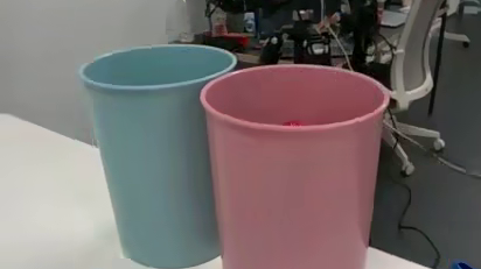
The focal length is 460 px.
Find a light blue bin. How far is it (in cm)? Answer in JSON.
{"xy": [159, 153], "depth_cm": 45.7}
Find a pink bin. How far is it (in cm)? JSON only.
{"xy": [294, 198], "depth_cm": 36.3}
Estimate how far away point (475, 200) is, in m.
2.14
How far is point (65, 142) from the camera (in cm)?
83.4
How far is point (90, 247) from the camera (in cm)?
56.6
